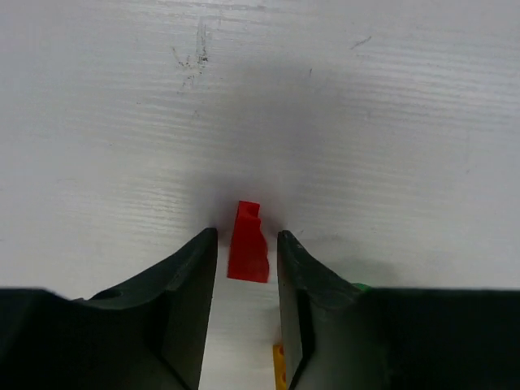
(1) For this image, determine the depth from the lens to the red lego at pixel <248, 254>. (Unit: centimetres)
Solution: About 14.0cm
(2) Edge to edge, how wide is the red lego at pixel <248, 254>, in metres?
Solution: About 0.016m
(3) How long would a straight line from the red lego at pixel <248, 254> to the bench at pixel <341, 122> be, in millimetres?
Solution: About 69mm
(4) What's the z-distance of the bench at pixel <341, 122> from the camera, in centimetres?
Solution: About 13.3cm
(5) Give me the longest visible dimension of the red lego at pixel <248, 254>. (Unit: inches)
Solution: About 1.4in
